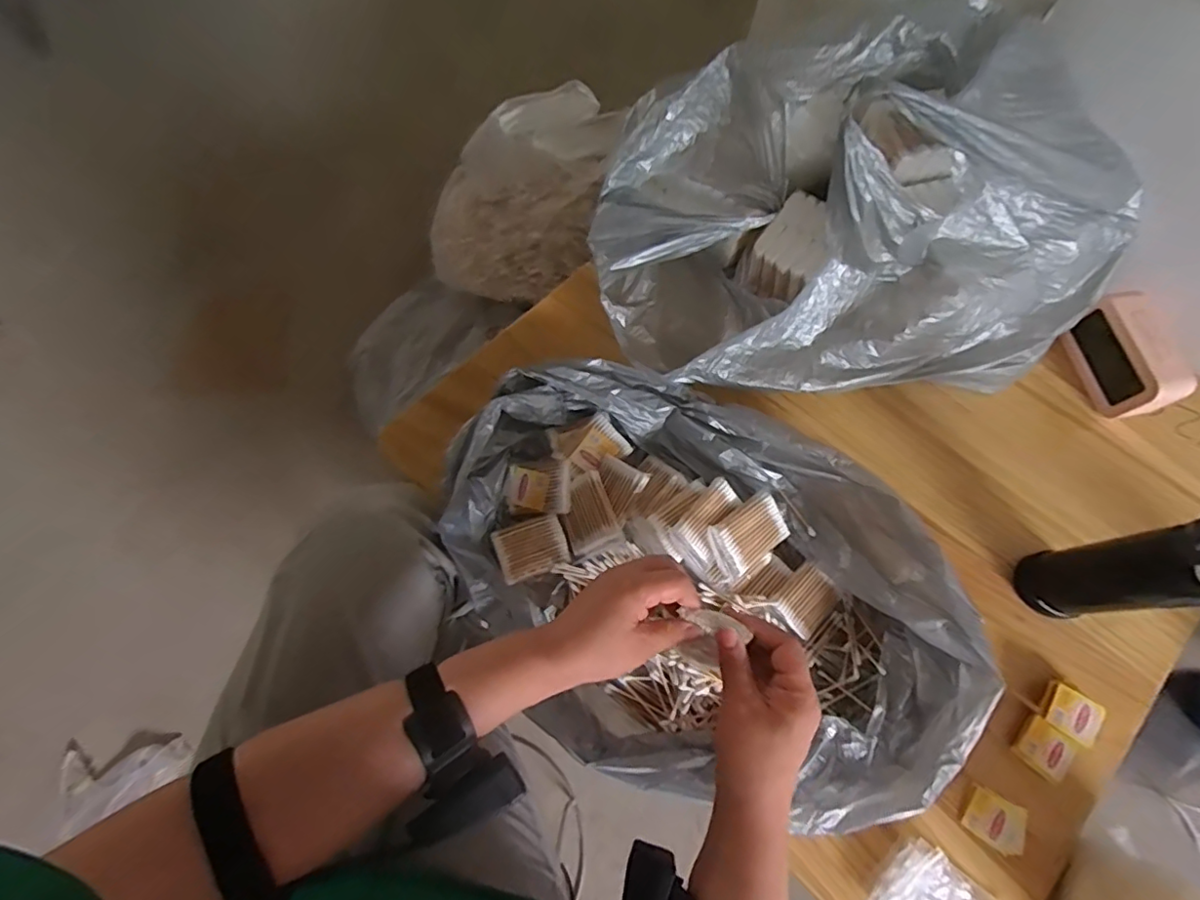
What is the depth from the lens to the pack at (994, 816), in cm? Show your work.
Opposite edges: (965, 806), (1025, 839)
Physical size across the view ≈ 6.3 cm
Size in the image = √((1025 - 965)² + (839 - 806)²) = 68 px
Focal length ≈ 560 px
Distance from the camera = focal length · physical size / size in the image = 560 · 6.3 / 68 = 51.9 cm
